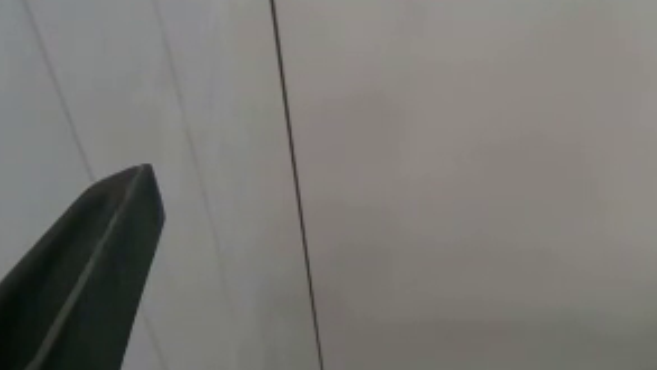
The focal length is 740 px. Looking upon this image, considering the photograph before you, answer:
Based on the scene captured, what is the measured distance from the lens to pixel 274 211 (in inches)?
22.57

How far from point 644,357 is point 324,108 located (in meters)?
0.42

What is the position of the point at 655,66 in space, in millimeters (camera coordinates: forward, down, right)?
(485, -81, 222)

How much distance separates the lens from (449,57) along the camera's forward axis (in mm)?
490

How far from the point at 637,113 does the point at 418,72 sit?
0.532 feet

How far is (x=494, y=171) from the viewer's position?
1.816 ft

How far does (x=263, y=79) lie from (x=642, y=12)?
25.0cm

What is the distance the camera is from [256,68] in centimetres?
49.0

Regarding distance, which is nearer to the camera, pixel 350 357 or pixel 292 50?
pixel 292 50

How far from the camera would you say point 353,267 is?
2.038ft

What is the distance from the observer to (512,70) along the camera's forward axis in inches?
19.48

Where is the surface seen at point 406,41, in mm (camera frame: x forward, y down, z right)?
(481, -93, 52)

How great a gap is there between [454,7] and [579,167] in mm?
171

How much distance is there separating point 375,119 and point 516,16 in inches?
4.78

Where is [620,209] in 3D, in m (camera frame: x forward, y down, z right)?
(0.572, 0.020, 0.235)

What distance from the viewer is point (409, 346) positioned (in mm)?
688

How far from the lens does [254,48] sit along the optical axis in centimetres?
47.9

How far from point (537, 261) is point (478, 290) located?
0.06 meters

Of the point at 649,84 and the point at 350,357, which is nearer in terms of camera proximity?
the point at 649,84

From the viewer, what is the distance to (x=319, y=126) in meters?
0.53
